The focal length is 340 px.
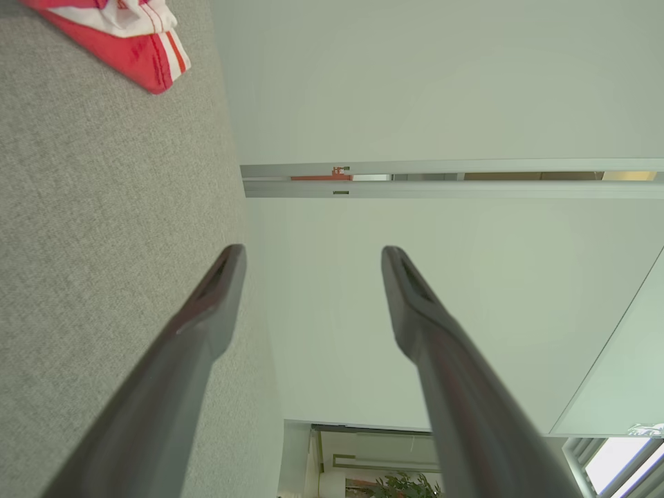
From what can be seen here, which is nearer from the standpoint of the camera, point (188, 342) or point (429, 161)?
point (188, 342)

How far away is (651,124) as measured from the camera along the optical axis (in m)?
0.658

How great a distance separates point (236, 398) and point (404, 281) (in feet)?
1.181

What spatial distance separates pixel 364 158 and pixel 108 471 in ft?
2.362

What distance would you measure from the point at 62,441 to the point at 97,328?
0.055 meters

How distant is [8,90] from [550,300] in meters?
1.064

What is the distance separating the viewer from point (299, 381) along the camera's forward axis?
1.135 metres

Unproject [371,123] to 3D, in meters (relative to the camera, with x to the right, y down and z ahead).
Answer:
(0.078, -0.253, 0.682)

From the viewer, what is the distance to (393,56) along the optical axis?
0.614 metres

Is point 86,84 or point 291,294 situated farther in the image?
point 291,294

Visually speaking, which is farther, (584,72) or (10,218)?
(584,72)

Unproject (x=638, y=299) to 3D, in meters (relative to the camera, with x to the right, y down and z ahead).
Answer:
(0.826, 0.137, 0.961)

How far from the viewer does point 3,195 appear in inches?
4.67

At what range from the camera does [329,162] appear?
0.730 metres

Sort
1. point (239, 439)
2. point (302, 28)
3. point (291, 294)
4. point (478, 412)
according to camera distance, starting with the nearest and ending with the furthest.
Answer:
1. point (478, 412)
2. point (239, 439)
3. point (302, 28)
4. point (291, 294)

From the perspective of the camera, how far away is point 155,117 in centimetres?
21.5

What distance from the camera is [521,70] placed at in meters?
0.622

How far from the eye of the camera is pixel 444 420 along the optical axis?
0.067 m

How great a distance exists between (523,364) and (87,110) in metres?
1.192

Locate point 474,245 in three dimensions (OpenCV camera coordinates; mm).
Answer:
(332, -10, 824)

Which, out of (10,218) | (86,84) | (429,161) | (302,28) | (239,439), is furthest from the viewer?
(429,161)

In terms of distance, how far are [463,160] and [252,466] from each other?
66.7cm

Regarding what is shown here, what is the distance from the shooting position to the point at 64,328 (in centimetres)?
15.0
